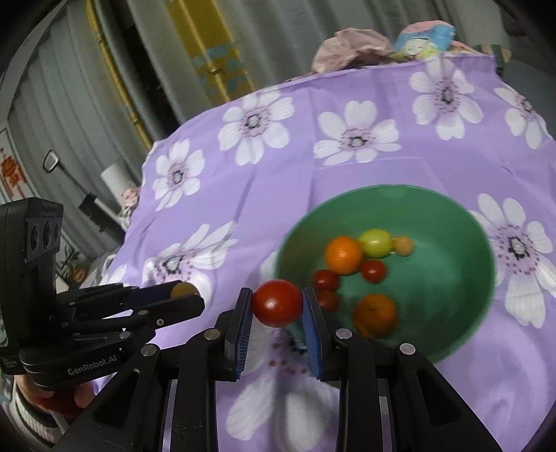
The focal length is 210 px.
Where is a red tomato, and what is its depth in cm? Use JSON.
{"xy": [277, 301], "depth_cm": 10.5}
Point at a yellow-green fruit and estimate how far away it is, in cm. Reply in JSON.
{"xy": [377, 245], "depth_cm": 22.4}
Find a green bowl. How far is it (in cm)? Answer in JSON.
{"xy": [441, 288], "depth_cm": 17.1}
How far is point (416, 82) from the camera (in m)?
0.345
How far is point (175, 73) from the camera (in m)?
0.726
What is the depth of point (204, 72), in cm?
74.6
